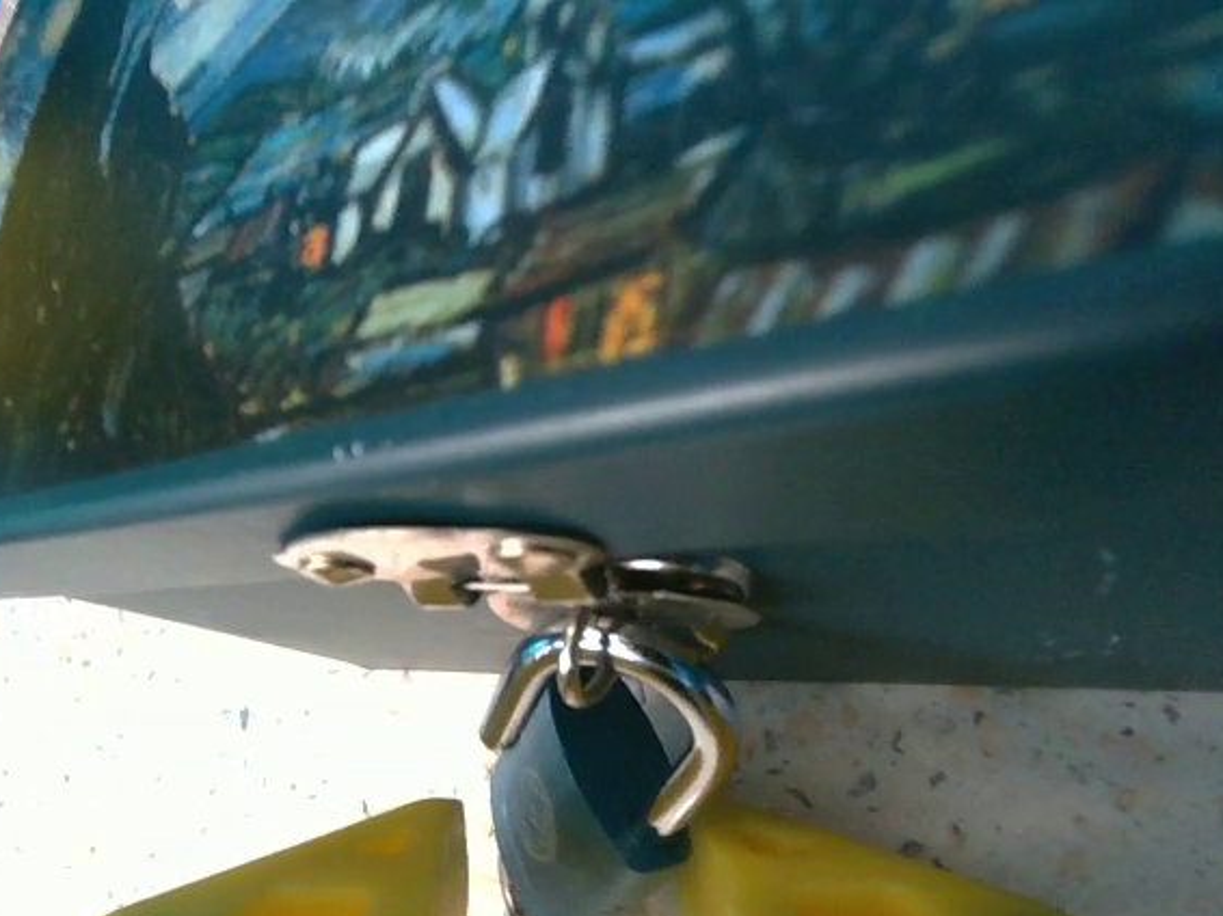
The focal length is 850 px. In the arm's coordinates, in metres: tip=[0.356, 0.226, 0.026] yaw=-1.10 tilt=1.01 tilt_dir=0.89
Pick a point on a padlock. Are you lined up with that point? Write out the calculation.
Padlock: pixel (595, 804)
Going straight down, the gripper lands at: (571, 841)
Gap right in the picture ≈ 0.009 m
Gap up in the picture ≈ 0.002 m
Picture right, in the arm's axes = (cos(yaw), sin(yaw)) = (cos(-1.10), sin(-1.10)) = (0.454, -0.891)
Picture up, in the arm's axes = (-sin(yaw), cos(yaw)) = (0.891, 0.454)
Move = gap right × picture right + gap up × picture up = 0.009 × (0.454, -0.891) + 0.002 × (0.891, 0.454) = (0.006, -0.007) m
New position = tip + move = (0.356, 0.226) + (0.006, -0.007) = (0.362, 0.219) m
Length of the move = √(0.006² + (-0.007)²) = 0.009 m
Lined up (within 0.02 m)? 0.009 < 0.02, so yes
